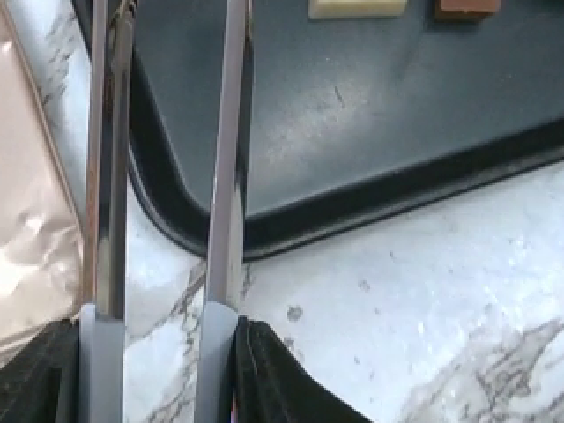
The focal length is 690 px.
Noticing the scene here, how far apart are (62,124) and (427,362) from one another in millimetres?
170

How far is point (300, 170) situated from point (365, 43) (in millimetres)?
55

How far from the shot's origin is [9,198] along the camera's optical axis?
10.26 inches

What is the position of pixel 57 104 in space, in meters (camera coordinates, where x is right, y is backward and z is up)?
(-0.089, -0.268, 0.042)

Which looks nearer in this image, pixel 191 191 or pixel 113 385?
pixel 113 385

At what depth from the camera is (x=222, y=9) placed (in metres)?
0.27

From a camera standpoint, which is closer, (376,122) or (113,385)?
(113,385)

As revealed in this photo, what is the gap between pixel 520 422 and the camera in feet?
0.89

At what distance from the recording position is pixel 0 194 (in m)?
0.26

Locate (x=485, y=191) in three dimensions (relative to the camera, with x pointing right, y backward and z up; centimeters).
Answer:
(7.7, -27.7, 0.7)

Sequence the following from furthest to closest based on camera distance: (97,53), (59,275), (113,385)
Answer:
(59,275) > (97,53) > (113,385)

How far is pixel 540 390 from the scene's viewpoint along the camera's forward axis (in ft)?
0.90

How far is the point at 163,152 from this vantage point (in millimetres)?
265

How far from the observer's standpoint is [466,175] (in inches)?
10.00

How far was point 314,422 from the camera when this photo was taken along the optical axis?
89 mm

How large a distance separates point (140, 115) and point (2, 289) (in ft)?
0.28

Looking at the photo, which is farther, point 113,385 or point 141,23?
point 141,23

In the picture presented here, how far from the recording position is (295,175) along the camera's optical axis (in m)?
0.27

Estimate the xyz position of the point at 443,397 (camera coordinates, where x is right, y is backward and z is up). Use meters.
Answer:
(0.061, -0.271, -0.071)

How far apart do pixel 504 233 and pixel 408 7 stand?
9.4 centimetres

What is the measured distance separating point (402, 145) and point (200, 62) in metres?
0.08

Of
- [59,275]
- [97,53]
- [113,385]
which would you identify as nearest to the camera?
[113,385]

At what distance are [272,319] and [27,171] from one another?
0.367ft
